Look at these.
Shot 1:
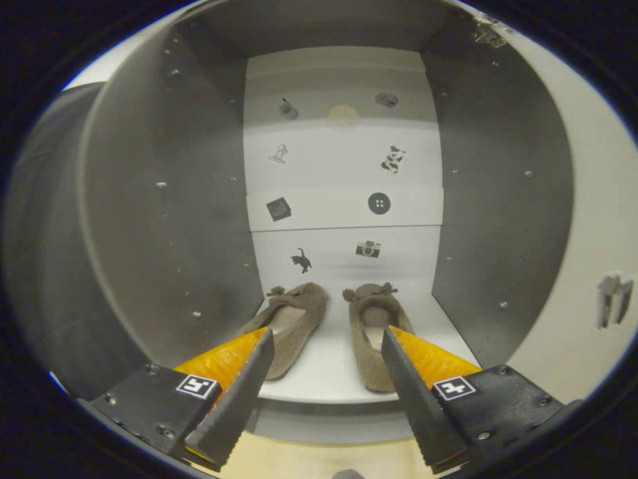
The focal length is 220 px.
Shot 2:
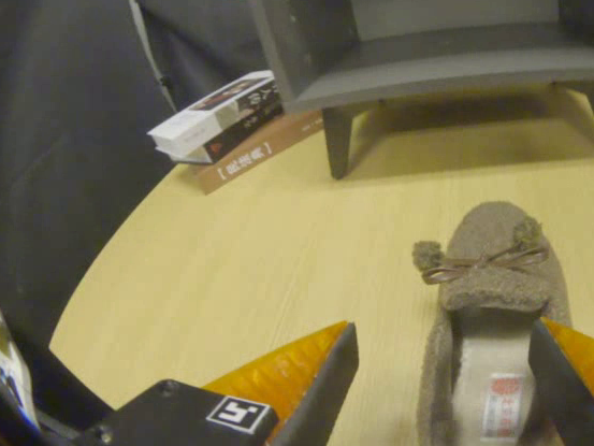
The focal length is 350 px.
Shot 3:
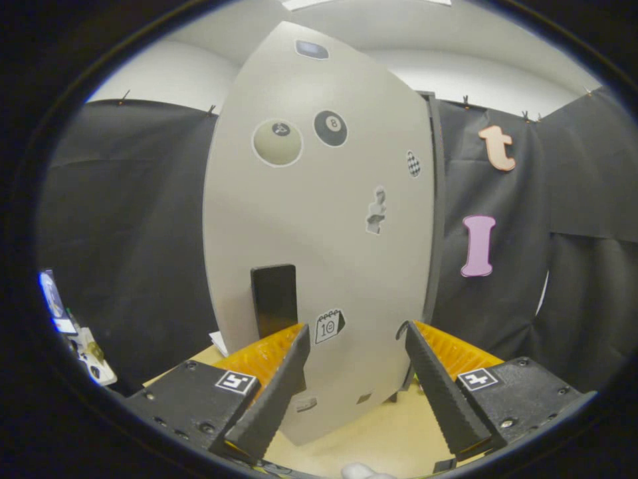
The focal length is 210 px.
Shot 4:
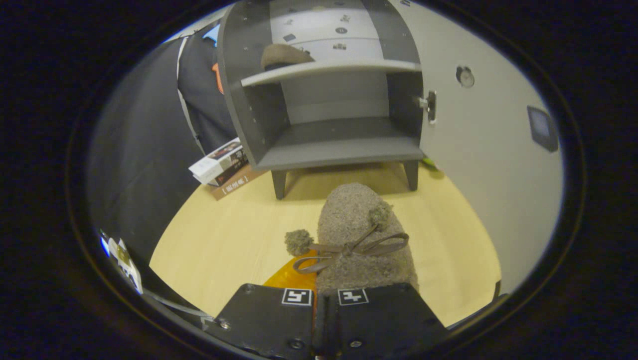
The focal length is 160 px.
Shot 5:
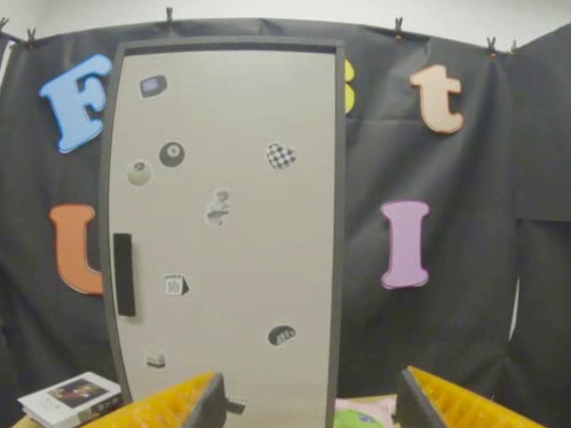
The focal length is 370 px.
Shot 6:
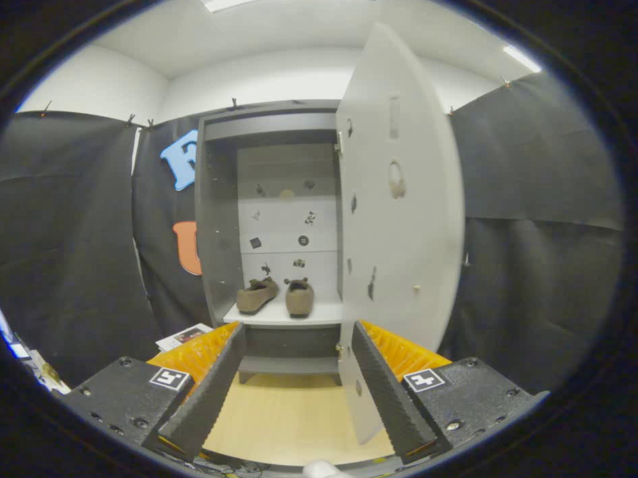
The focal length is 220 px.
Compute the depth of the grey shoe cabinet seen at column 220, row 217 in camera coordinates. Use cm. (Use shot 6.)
58.6 centimetres
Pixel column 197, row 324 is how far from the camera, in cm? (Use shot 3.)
97.4 centimetres
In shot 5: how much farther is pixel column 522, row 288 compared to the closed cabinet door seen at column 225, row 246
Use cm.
47.1 centimetres
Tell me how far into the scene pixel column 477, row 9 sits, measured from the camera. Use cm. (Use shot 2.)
39.6 centimetres
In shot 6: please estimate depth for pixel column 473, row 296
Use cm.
94.0 centimetres
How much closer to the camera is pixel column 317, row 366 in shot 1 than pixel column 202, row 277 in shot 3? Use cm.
79.6 centimetres
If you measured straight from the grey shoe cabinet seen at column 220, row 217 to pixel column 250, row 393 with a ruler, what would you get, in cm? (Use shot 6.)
68.3 centimetres
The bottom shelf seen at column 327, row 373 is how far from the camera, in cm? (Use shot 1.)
22.0 centimetres
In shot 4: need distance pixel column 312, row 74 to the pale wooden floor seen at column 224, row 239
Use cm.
50.4 centimetres
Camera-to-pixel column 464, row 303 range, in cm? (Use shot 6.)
99.7 centimetres
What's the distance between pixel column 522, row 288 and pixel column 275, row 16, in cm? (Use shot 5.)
143.9 centimetres
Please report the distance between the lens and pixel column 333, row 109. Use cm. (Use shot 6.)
47.8 centimetres
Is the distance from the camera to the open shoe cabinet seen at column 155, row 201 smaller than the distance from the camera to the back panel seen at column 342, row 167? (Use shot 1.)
yes
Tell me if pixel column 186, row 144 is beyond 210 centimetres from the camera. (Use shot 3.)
no
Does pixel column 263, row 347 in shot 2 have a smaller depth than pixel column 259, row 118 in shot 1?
yes
